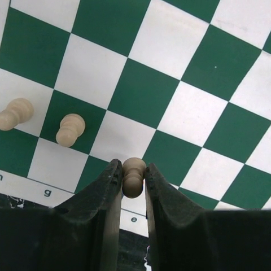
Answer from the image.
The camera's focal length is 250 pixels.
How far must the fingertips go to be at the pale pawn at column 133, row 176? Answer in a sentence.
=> Measured from the fingertips, the pale pawn at column 133, row 176 is 1.8 cm away.
